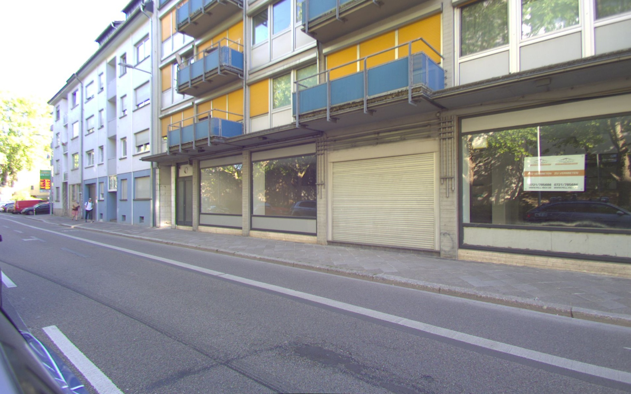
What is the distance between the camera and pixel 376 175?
30.7 feet

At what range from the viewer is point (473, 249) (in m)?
7.65

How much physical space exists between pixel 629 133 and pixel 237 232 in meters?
12.5

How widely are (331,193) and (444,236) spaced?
3.74m

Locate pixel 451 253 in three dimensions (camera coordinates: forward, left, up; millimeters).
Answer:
(7859, -3373, -1337)

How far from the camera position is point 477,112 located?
25.1 ft

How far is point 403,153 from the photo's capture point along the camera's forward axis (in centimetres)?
880

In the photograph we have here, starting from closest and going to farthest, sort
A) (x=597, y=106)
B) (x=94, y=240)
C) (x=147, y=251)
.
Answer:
(x=597, y=106) → (x=147, y=251) → (x=94, y=240)

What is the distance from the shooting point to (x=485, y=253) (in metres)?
7.40

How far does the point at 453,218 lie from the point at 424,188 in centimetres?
104

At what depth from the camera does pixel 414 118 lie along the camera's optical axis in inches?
334

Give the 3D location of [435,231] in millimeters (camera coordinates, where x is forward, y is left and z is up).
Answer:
(8196, -3127, -870)

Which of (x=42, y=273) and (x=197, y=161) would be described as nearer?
(x=42, y=273)

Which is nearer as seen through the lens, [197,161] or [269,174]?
[197,161]

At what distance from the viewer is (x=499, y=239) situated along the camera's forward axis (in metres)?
7.27

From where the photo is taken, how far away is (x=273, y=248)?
10.3m

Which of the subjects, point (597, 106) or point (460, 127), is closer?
point (597, 106)

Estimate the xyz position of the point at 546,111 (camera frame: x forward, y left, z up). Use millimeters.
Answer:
(6702, -4821, 1686)

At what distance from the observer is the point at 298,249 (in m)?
9.84

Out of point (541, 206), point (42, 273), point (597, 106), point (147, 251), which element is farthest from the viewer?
point (541, 206)

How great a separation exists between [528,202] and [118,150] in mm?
26204

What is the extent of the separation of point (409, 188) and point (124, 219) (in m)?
20.8

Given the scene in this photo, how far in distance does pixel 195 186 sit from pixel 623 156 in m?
17.3
